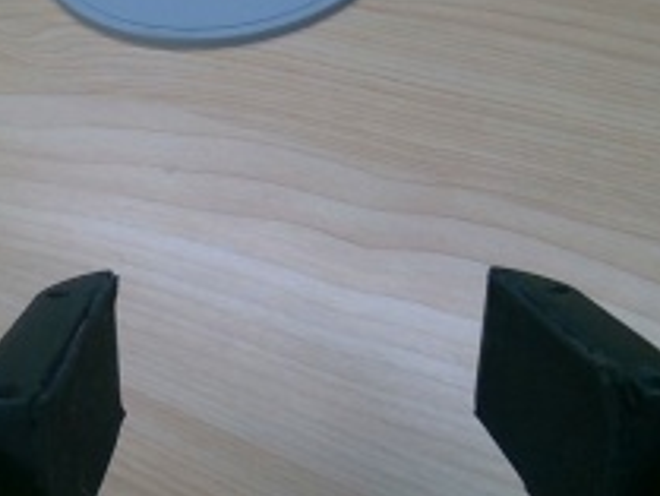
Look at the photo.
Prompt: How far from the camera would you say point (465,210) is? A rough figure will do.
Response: About 22 centimeters.

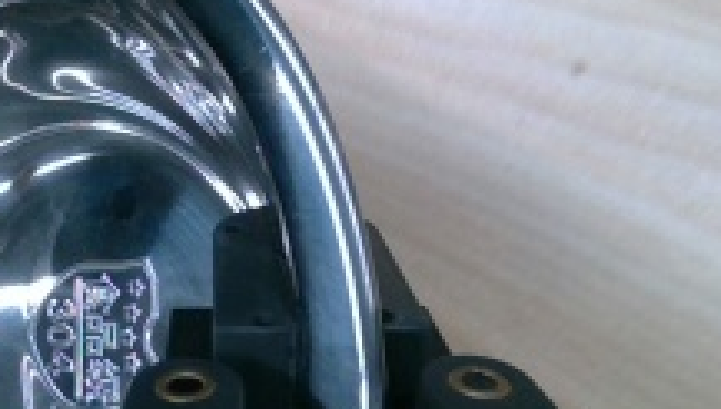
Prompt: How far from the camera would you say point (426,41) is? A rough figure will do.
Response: About 20 centimeters.

